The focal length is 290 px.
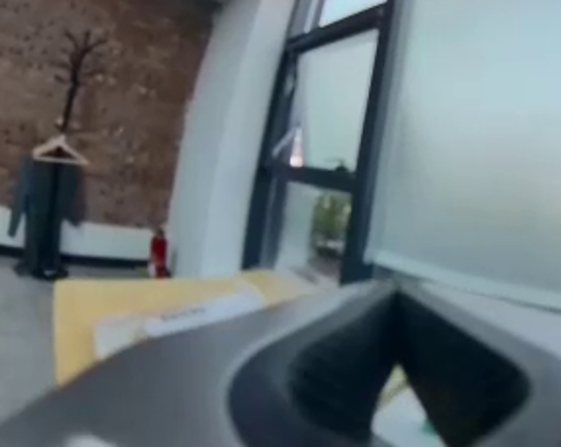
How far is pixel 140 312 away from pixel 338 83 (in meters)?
1.410

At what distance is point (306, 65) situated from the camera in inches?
70.08

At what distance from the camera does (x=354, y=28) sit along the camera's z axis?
127.0 centimetres

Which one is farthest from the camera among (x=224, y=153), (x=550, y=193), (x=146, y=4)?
(x=146, y=4)

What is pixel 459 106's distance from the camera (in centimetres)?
87.7

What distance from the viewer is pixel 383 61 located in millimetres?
1069

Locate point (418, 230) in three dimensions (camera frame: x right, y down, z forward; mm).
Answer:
(516, 46, 1060)

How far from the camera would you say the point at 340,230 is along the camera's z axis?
156.7 centimetres

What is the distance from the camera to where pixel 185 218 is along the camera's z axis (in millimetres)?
2327

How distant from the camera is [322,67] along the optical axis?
5.356ft

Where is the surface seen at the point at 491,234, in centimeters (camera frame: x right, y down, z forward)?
(66.9, 7.3, 81.4)

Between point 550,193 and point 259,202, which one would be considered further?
point 259,202

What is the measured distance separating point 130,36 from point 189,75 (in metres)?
0.630

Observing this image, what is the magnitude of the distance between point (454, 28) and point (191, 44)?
247.9 centimetres

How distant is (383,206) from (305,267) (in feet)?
2.612

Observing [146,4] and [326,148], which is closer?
[326,148]

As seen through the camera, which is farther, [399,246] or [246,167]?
[246,167]

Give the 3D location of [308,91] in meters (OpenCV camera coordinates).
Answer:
(0.144, -0.822, 1.747)

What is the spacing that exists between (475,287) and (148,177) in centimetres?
265.0

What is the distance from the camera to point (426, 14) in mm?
969

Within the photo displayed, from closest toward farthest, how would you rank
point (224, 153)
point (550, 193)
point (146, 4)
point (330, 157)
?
point (550, 193), point (330, 157), point (224, 153), point (146, 4)

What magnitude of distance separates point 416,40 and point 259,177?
1.270 m

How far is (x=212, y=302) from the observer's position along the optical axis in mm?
741
